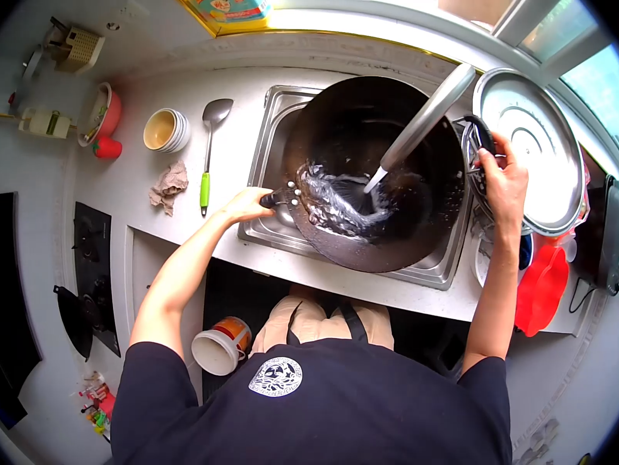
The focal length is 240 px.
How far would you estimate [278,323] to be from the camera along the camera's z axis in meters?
0.549

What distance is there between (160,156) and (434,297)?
898 millimetres

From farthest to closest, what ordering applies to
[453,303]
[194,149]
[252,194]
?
[194,149] → [453,303] → [252,194]

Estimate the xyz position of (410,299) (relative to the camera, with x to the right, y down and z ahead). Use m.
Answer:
(0.261, 0.170, 0.556)

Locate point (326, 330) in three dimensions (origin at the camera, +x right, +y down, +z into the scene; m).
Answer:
(0.037, 0.203, 0.465)

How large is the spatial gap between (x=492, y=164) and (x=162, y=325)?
47.7 centimetres

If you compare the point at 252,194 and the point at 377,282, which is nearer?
the point at 252,194

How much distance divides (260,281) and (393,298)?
126.9 centimetres

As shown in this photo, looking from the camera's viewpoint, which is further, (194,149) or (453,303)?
(194,149)

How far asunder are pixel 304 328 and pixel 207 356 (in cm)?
113.1

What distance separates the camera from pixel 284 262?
0.598m

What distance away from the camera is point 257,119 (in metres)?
0.575

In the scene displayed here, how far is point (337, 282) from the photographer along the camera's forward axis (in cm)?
58.7

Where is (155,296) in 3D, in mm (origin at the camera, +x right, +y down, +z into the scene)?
(-224, 92, 286)

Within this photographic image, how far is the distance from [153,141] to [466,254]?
0.904m

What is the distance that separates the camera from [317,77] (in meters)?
0.543

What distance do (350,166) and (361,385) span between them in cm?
40.3

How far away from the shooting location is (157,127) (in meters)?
0.533

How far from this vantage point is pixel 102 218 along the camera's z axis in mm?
711

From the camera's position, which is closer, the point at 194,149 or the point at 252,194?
the point at 252,194

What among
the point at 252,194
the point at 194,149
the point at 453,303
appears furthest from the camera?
the point at 194,149

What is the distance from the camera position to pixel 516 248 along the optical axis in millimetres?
218

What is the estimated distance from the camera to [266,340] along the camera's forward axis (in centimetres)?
49.7
